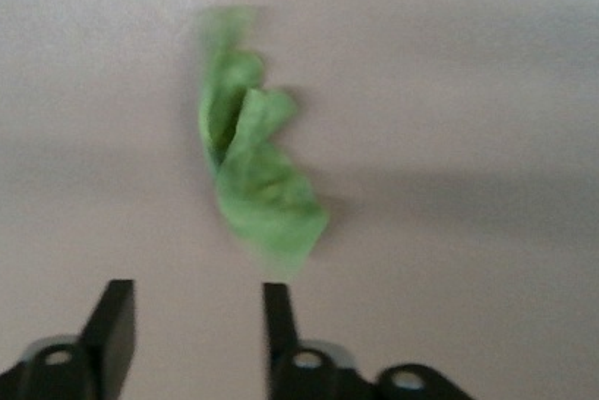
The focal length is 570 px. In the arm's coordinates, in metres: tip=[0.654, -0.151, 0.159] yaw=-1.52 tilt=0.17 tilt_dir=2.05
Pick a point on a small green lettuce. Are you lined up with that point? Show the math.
Small green lettuce: at (254, 156)
Where the gripper would land: (254, 188)
Error right in the picture: about 0.001 m
Error up in the picture: about 0.020 m
Picture right, in the arm's axes = (cos(yaw), sin(yaw)) = (cos(-1.52), sin(-1.52)) = (0.051, -0.999)
Picture up, in the arm's axes = (-sin(yaw), cos(yaw)) = (0.999, 0.051)
Move = error right * picture right + error up * picture up = 0.001 * (0.051, -0.999) + 0.020 * (0.999, 0.051) = (0.020, 0.000) m
New position = tip + move = (0.654, -0.151) + (0.020, 0.000) = (0.674, -0.151) m
Length of the move = sqrt(0.020^2 + 0.000^2) = 0.02000 m
Lined up (within 0.02 m)? 0.02000 >= 0.02, so no
